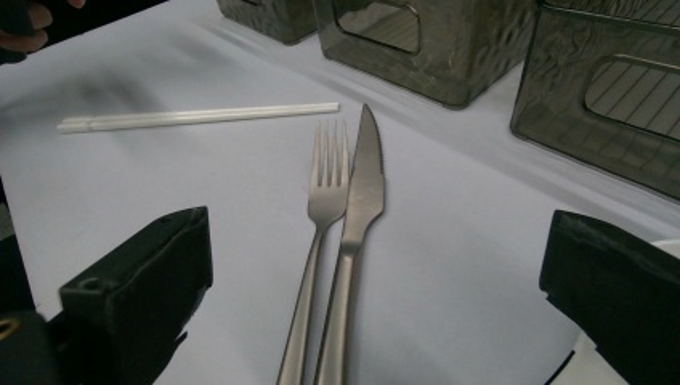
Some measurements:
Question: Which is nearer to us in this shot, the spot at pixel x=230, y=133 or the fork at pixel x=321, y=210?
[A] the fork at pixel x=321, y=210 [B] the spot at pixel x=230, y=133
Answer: [A]

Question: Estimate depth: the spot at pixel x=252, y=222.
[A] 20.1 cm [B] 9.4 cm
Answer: [A]

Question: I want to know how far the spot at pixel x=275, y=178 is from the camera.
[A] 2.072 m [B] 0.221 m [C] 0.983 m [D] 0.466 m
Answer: [B]

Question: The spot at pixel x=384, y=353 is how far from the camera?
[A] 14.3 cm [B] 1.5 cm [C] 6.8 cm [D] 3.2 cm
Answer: [A]

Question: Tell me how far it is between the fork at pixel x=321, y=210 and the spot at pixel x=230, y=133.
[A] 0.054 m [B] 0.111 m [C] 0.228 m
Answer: [B]

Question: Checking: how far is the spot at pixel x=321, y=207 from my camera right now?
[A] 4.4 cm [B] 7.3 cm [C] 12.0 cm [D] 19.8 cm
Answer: [D]

